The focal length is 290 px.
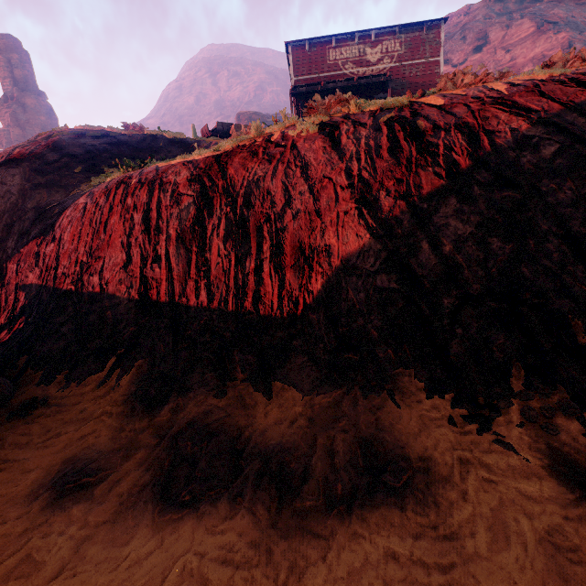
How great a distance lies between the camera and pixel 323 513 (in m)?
2.77

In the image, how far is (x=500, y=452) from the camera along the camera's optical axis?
3078 mm

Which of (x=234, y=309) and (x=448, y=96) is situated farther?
(x=448, y=96)

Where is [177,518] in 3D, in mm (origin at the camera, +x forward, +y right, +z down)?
(2840, -1123, 2188)

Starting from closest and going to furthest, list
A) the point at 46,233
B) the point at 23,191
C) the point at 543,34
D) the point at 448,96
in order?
the point at 448,96
the point at 46,233
the point at 23,191
the point at 543,34

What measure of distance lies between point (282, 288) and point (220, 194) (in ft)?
8.39

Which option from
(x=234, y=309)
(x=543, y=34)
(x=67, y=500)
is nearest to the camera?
(x=67, y=500)

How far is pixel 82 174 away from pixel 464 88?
1335 cm

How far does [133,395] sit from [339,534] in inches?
152

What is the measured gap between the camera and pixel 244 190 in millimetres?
6012

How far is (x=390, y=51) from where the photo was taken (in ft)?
63.9

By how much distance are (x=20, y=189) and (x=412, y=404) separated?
1401cm

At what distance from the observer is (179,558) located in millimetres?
2471

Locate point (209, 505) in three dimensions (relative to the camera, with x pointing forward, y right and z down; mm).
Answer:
(2918, -834, 2120)

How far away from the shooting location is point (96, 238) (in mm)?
7207

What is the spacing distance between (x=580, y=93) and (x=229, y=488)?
8632 mm

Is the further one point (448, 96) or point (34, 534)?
point (448, 96)

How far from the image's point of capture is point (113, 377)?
5.38m

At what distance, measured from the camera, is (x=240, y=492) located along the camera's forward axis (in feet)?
9.98

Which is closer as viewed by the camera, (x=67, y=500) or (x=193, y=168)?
(x=67, y=500)

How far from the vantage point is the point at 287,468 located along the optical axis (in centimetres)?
331

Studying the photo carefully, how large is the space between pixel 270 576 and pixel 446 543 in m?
1.45

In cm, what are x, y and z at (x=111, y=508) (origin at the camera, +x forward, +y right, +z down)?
(301, -187, 222)
